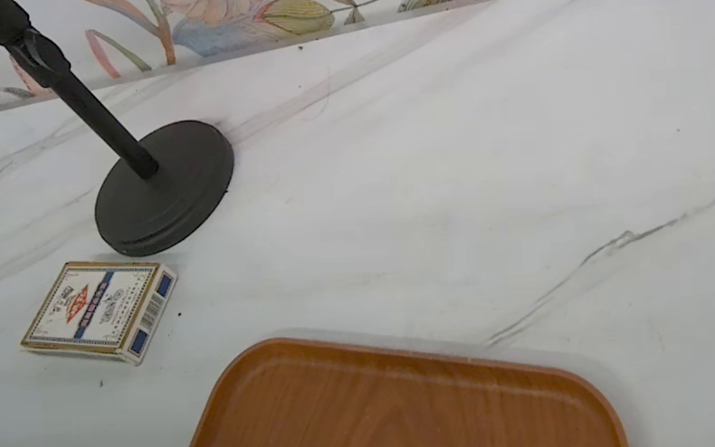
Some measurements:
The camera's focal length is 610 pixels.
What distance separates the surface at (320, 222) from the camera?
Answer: approximately 0.414 metres
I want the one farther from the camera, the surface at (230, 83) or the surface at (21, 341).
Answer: the surface at (230, 83)
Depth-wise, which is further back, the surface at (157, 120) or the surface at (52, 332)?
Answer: the surface at (157, 120)
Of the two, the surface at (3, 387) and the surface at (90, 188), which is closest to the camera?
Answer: the surface at (3, 387)
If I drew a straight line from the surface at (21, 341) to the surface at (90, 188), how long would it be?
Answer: approximately 0.141 metres
